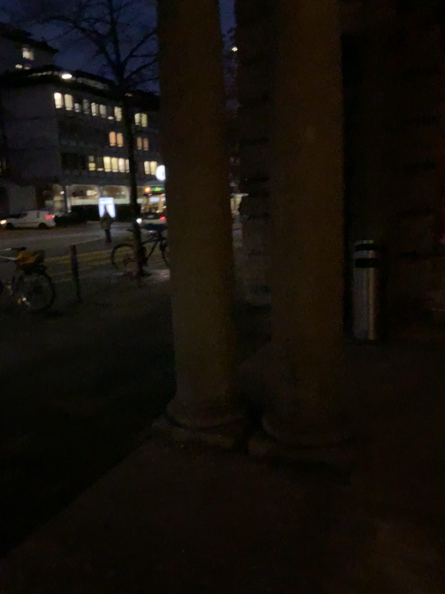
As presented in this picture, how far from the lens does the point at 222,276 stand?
9.67 ft

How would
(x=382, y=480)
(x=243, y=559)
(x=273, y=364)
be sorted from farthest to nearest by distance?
(x=273, y=364) → (x=382, y=480) → (x=243, y=559)

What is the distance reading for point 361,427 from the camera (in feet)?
10.4

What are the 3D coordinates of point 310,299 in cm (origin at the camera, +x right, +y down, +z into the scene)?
(48, 5, 268)

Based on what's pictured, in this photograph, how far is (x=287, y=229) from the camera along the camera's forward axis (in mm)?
2715

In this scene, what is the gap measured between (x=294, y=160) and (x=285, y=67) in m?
0.48

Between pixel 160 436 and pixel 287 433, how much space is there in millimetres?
819

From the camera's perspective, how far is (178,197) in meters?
2.94

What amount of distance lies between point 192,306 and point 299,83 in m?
1.38

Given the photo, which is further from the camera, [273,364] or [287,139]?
[273,364]

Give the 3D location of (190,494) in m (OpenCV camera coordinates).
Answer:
(-0.16, 1.05, 2.56)

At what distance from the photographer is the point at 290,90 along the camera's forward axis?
2.59 m

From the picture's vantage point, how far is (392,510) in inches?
91.7

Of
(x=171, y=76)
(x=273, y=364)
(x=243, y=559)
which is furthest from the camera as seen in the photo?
(x=273, y=364)

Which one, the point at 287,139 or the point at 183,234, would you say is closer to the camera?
the point at 287,139

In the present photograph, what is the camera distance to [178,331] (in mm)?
3111

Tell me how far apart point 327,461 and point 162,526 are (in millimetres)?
962

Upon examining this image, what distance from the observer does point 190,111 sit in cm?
282

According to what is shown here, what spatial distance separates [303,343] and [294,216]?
0.70 metres

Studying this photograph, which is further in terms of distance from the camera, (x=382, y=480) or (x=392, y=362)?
(x=392, y=362)

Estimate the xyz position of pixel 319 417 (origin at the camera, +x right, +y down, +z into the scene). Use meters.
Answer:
(0.56, 0.72, 2.80)

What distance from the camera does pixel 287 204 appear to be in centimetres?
269

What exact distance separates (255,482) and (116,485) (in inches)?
29.6
